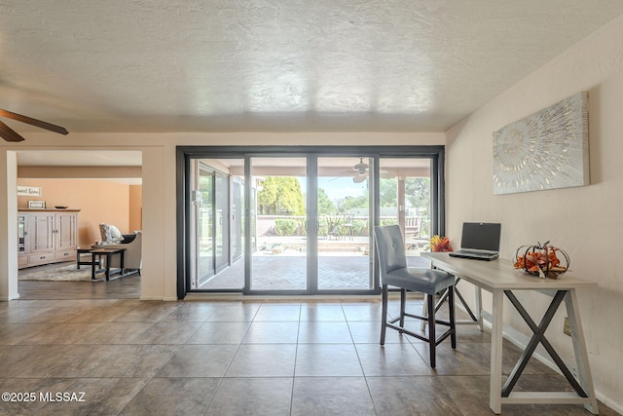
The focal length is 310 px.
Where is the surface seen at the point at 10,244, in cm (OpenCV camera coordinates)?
(-421, 50, 433)

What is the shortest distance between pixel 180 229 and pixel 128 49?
2.67 meters

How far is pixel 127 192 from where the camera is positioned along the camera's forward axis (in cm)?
1049

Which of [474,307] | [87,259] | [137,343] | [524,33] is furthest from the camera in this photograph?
[87,259]

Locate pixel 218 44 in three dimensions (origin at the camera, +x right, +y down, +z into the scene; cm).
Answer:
(-62, -109, 206)

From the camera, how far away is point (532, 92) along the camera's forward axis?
257 cm

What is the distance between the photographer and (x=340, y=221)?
4.68 m

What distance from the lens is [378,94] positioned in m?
2.94

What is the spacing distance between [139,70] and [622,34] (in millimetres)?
3246

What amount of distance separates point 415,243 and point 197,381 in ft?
11.6

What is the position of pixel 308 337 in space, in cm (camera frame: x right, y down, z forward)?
(-3, 126, 303)

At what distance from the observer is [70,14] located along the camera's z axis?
1.74 metres

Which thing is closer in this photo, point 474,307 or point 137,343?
point 137,343

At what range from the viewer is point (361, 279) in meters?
5.04

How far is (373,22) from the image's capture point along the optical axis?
1.84 metres

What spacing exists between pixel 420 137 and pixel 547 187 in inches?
86.2

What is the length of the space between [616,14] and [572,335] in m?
1.91

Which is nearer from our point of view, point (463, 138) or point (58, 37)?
point (58, 37)

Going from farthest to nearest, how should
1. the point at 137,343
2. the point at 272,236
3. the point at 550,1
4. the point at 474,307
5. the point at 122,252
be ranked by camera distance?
the point at 122,252, the point at 272,236, the point at 474,307, the point at 137,343, the point at 550,1

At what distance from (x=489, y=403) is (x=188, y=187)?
13.6 ft

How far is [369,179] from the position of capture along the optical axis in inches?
179

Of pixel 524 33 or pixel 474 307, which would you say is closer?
pixel 524 33

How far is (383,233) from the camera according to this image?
2.89 meters
